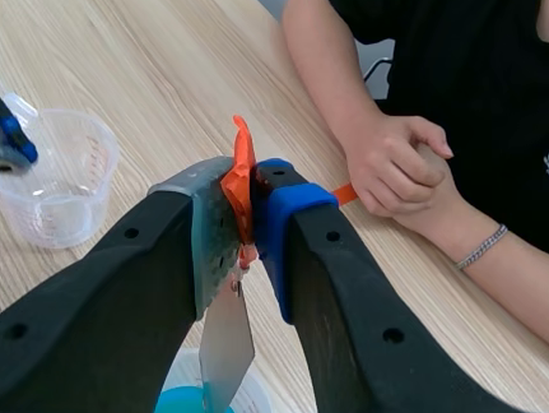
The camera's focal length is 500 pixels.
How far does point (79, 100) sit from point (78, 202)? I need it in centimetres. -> approximately 20.4 cm
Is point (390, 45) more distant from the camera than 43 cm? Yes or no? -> yes
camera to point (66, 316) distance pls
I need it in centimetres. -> approximately 6.8 cm
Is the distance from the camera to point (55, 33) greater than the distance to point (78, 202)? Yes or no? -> yes
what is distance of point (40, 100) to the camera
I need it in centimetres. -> approximately 51.1 cm
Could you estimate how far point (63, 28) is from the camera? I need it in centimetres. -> approximately 58.1 cm
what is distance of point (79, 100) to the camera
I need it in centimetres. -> approximately 52.6 cm
